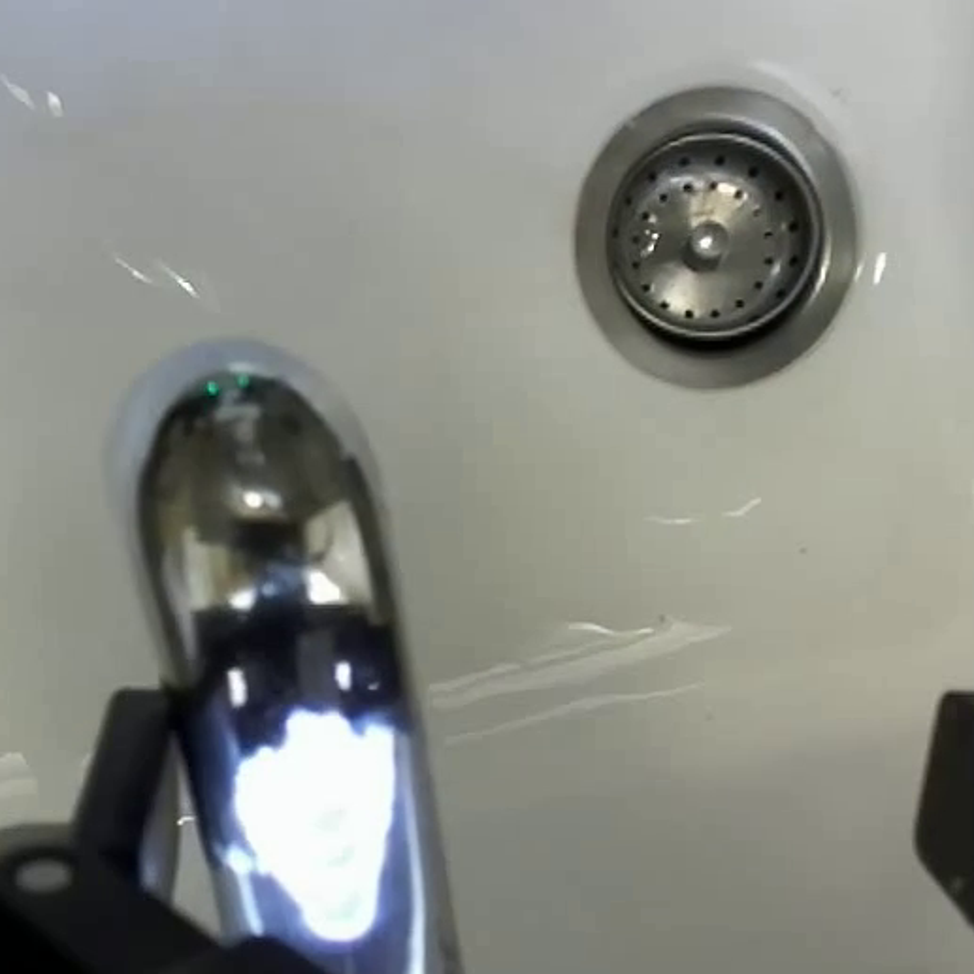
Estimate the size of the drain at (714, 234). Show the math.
Real size ≈ 10.9 cm
Edge pixels: (714, 89), (714, 385)
Apparent size = 385 - 89 = 296 px
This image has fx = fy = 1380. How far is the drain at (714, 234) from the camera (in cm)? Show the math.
Depth = focal length * real size / apparent size = 1380 * 10.9 / 296 = 50.8 cm
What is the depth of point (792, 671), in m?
0.537
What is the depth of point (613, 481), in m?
0.525
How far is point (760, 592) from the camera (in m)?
0.534
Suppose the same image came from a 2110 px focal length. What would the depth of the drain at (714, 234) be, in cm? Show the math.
Depth = focal length * real size / apparent size = 2110 * 10.9 / 296 = 77.7 cm
